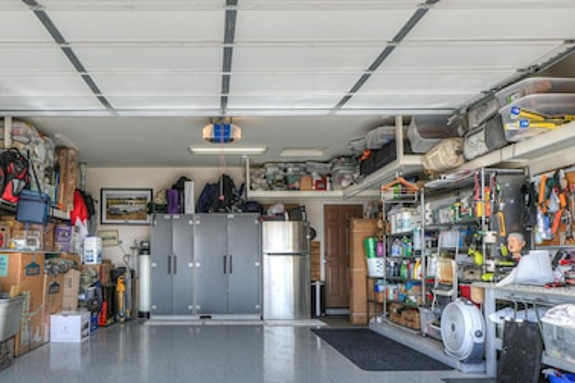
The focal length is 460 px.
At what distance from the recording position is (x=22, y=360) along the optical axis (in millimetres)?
4445

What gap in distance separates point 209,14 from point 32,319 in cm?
420

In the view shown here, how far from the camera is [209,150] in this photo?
744cm

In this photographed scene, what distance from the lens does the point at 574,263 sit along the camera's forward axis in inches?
162

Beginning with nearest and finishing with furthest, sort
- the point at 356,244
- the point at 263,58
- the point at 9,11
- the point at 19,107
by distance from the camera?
the point at 9,11 < the point at 263,58 < the point at 19,107 < the point at 356,244

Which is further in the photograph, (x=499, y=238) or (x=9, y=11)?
(x=499, y=238)

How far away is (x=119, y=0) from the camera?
282 centimetres

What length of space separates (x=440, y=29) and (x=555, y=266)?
7.89ft

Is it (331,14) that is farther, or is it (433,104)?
(433,104)

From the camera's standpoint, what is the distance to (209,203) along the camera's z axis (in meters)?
8.55

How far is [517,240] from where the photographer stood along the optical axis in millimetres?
4652

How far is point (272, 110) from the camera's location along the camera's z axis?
5136 millimetres

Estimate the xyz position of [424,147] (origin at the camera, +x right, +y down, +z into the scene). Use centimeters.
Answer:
(162, -50, 583)

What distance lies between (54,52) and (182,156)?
458 centimetres

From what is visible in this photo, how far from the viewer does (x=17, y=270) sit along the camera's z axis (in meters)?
4.78

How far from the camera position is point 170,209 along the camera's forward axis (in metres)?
8.43

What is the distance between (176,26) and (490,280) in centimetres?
381

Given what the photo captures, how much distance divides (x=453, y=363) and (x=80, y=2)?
4.54 m

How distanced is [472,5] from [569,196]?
83.9 inches

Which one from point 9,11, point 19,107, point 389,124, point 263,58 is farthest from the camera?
point 389,124

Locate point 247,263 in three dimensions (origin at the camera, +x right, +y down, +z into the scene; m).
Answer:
(-0.76, 1.33, 8.25)

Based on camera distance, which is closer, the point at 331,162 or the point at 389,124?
the point at 389,124

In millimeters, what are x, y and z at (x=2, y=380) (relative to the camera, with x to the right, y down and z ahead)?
(-2570, 1698, 3694)
